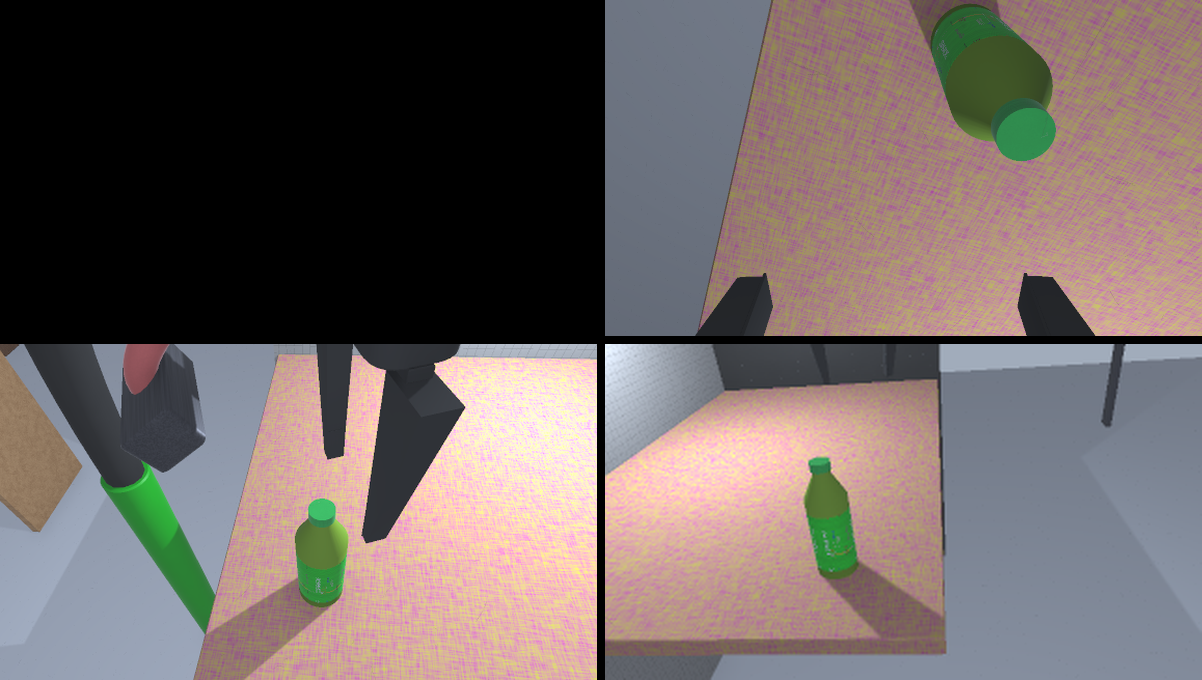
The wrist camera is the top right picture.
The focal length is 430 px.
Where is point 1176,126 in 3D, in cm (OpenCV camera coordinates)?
(26.7, -4.1, 42.6)

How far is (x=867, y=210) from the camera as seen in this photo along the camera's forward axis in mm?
464

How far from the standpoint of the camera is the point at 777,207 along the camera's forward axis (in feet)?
1.50

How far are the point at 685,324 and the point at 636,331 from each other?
0.689ft

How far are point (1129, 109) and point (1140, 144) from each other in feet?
0.14

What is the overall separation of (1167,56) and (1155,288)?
0.30 m

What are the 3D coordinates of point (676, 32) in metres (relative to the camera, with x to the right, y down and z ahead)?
(-0.606, -0.361, 1.137)

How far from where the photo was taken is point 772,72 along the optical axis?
0.38 m

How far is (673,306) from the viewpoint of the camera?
165.6cm

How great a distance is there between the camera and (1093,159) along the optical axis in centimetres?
44.1

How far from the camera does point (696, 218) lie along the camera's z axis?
144.7 centimetres

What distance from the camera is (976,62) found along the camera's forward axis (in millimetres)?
249

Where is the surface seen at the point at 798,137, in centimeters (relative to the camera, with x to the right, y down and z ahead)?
(-10.2, -3.0, 41.7)

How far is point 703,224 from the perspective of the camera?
1.46 meters

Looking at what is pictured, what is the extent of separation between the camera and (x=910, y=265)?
50.7cm

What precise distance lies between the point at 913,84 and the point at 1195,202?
339mm

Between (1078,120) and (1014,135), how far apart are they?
0.23 metres

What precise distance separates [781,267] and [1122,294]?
0.42 metres
